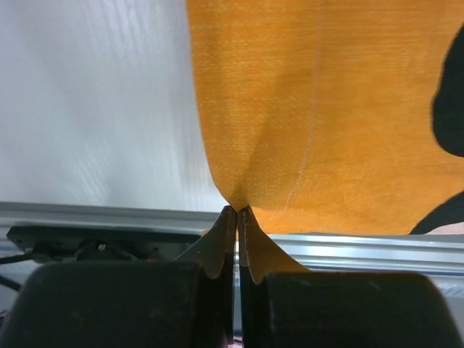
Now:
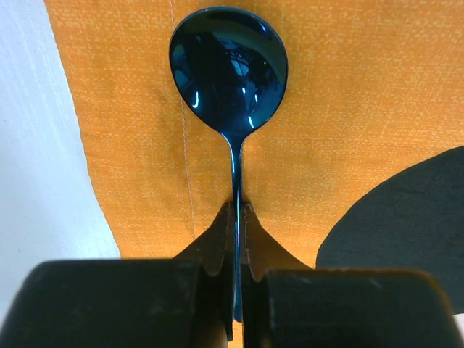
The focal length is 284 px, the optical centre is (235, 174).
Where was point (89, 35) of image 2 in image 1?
out of view
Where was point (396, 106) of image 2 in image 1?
out of view
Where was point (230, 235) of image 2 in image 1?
on the gripper
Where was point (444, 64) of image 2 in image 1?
out of view
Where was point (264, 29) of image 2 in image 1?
out of view
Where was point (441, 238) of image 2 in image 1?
out of view
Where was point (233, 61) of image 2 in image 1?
out of view
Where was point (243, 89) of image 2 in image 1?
out of view
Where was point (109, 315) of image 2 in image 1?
on the gripper
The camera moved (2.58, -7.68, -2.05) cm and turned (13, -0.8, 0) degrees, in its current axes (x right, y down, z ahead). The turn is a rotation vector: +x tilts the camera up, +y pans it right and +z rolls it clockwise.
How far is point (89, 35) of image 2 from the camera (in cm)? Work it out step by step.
Same point in image 1: out of view, so can't triangulate
Estimated depth ≈ 10.1 cm
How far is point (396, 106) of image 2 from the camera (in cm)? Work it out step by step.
Same point in image 1: out of view, so can't triangulate
Estimated depth ≈ 10.9 cm
